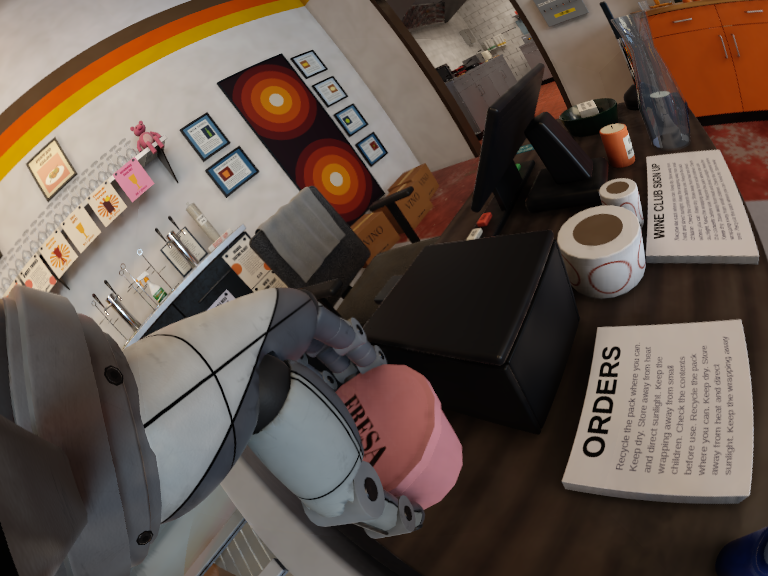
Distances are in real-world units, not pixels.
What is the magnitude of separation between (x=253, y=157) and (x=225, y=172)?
0.31 m

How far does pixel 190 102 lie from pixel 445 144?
9.181 ft

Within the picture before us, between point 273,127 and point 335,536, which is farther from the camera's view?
point 273,127

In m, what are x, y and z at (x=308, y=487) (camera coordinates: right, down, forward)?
(-0.022, 0.059, 0.079)

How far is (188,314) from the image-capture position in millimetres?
1634

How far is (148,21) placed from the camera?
5.567 ft

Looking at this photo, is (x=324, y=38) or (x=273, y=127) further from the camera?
(x=324, y=38)

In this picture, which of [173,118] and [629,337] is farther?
[173,118]

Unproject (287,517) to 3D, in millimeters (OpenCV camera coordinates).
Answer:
(-93, 222, 243)

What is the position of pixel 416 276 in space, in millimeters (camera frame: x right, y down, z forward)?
(34, -12, 328)

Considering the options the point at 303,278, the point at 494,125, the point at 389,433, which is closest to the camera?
the point at 389,433

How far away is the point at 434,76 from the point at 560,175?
324.2 centimetres

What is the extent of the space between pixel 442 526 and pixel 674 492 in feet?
0.63

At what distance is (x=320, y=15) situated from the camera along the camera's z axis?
2.81 m

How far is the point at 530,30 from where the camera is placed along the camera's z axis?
1931mm

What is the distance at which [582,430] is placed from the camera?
0.646 feet

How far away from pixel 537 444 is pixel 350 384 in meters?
0.18

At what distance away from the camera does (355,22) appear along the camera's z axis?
272.4 cm

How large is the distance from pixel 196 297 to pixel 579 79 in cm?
344.9

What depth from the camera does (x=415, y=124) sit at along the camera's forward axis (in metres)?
3.48

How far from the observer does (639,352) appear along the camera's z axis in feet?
0.68

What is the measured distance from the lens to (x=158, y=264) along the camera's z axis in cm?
208.2

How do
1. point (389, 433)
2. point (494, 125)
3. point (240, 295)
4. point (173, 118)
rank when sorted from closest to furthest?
1. point (389, 433)
2. point (494, 125)
3. point (240, 295)
4. point (173, 118)
